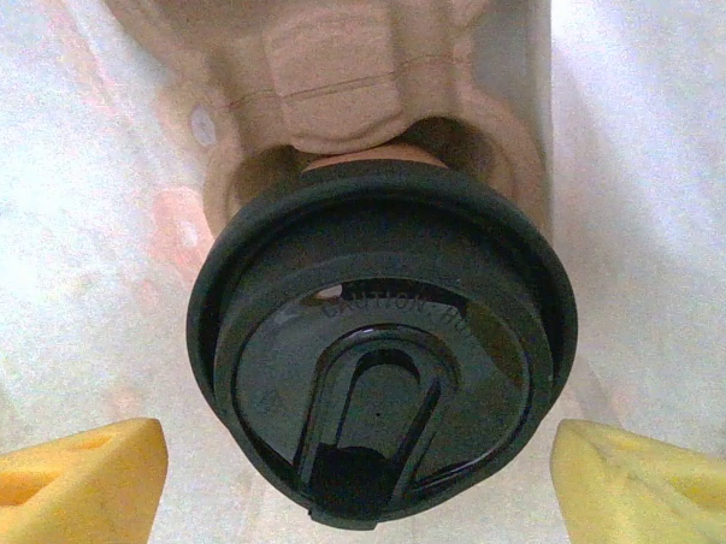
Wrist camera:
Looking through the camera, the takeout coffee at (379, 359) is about 9.0 centimetres away.
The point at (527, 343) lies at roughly 8.9 centimetres from the camera.
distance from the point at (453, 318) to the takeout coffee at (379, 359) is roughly 1.6 centimetres
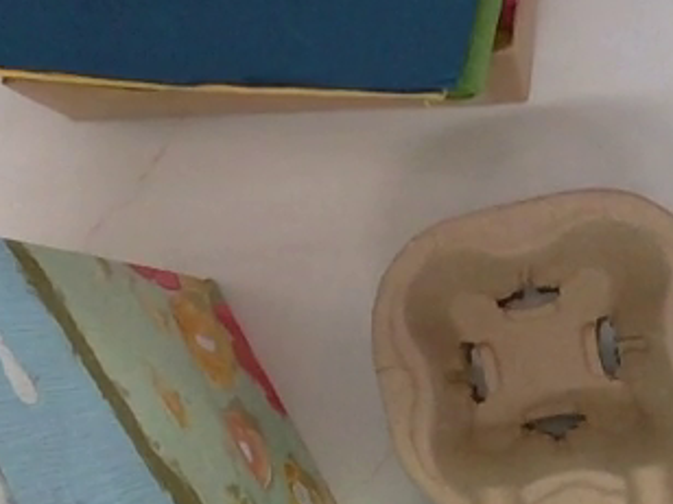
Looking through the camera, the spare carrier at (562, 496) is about 27.3 centimetres away.
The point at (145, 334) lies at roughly 27.1 centimetres from the camera.
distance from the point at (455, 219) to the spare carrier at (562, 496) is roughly 9.6 centimetres
